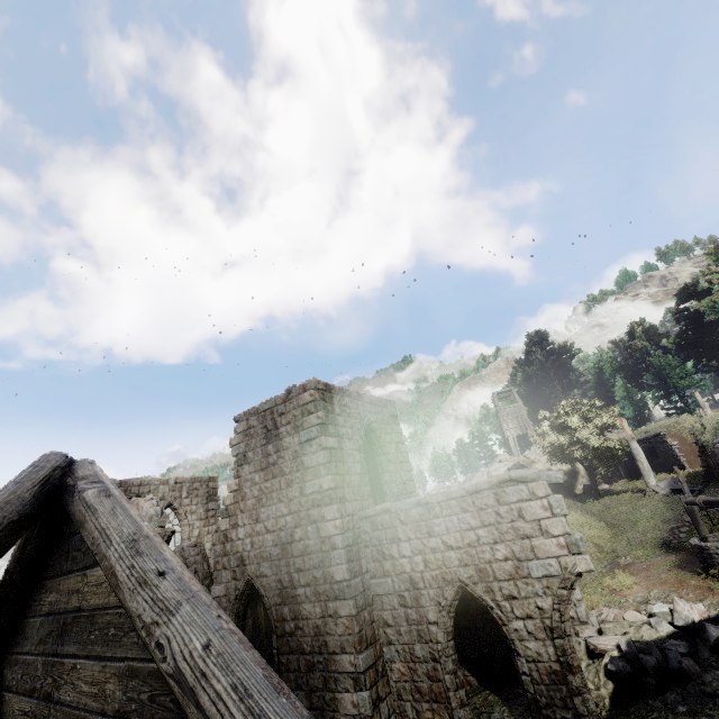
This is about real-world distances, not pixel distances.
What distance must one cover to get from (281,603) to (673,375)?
48885 mm

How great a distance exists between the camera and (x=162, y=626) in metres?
2.31

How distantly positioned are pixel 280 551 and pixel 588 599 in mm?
11009

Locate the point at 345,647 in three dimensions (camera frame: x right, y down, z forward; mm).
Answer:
(-378, 7759, 9680)

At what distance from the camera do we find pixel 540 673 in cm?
817

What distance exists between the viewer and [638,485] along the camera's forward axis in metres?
24.6

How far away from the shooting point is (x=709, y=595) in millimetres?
10258

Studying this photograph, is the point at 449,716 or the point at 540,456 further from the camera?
the point at 540,456

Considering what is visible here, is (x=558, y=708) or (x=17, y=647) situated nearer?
(x=17, y=647)

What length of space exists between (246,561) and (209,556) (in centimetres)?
1009

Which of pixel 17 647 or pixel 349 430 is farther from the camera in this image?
pixel 349 430

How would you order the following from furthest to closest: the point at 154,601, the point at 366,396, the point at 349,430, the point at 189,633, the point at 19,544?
1. the point at 366,396
2. the point at 349,430
3. the point at 19,544
4. the point at 154,601
5. the point at 189,633

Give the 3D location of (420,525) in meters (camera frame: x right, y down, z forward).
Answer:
(1.78, 4.81, 10.44)

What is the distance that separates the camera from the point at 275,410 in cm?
1321

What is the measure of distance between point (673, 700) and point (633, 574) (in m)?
6.62

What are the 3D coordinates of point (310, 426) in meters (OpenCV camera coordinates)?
(-1.64, 2.24, 12.05)

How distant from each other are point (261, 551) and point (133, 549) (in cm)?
1056

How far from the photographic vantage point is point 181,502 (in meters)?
20.2

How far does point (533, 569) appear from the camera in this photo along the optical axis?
28.4ft

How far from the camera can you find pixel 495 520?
30.8 ft

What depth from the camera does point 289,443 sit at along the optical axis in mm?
12477

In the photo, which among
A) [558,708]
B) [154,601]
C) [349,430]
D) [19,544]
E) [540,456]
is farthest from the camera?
[540,456]

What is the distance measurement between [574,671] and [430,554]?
3.75 m
